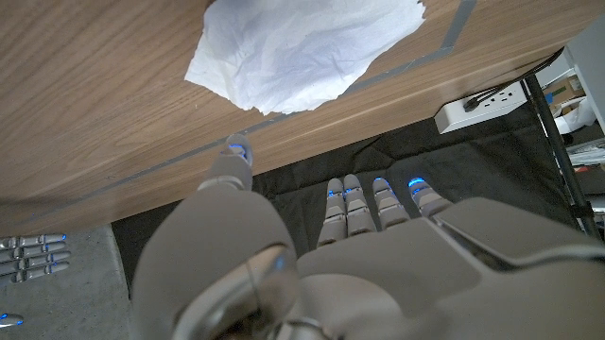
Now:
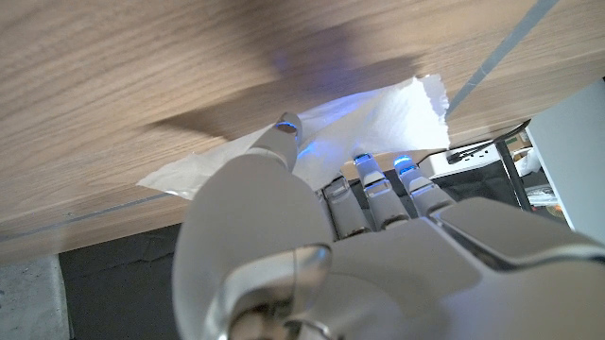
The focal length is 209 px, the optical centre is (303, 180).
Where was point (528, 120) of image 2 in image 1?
[560, 49]
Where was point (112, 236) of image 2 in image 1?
[150, 205]
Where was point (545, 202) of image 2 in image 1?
[599, 159]
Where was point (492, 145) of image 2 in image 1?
[517, 84]
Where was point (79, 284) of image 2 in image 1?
[130, 249]
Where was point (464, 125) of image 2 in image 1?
[476, 60]
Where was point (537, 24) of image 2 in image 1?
out of view
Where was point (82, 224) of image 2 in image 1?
[122, 189]
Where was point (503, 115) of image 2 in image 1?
[524, 44]
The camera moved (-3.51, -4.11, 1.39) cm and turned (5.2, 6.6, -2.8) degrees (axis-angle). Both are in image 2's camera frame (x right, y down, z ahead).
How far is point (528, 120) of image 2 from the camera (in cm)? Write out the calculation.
In image 1: (560, 49)
Lens distortion: small, but non-square pixels can throw off triangulation
Depth ≈ 39.9 cm
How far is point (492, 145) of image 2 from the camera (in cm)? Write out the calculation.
In image 1: (517, 84)
Lens distortion: small, but non-square pixels can throw off triangulation
Depth ≈ 46.0 cm
